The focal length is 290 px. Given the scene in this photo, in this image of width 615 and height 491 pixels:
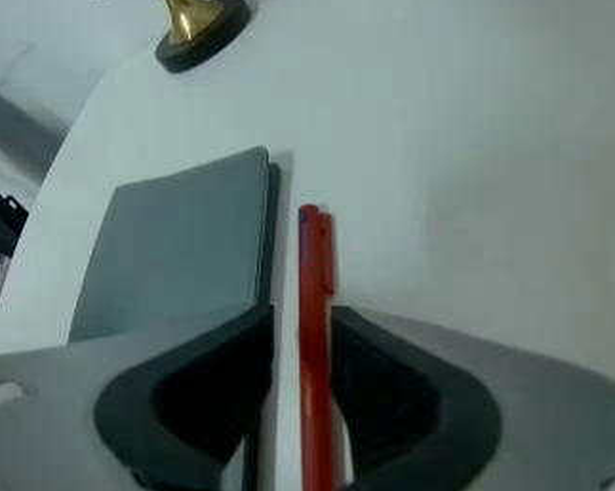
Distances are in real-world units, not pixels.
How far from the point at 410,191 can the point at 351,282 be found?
0.177 ft

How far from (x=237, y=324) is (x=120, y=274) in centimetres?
13.2

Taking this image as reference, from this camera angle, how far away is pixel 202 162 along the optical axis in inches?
8.10

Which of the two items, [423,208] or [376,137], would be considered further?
[376,137]

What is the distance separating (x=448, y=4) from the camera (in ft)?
0.532

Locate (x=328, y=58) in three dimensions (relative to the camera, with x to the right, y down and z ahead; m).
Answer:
(0.018, -0.145, 0.192)

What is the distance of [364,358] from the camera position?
9.1 cm

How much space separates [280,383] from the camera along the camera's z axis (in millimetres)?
135

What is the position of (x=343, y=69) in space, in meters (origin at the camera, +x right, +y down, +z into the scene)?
(0.028, -0.127, 0.182)

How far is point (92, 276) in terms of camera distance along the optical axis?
19.4 cm

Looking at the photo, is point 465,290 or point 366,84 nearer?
point 465,290

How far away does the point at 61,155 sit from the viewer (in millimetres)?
348

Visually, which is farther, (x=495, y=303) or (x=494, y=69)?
(x=494, y=69)

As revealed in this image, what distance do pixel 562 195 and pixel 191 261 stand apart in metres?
0.195

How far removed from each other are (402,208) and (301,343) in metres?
0.081

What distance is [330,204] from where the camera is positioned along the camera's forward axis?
0.508 ft

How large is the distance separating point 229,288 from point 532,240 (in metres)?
0.144

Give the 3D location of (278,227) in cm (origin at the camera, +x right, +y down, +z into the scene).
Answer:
(-1.6, -1.0, 16.1)

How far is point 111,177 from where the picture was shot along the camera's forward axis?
0.836 ft

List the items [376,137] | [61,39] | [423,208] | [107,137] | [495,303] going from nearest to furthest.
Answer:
1. [495,303]
2. [423,208]
3. [376,137]
4. [107,137]
5. [61,39]

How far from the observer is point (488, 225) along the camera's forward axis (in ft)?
0.399

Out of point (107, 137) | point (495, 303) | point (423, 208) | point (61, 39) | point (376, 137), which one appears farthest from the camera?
point (61, 39)

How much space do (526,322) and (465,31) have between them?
7.39 inches
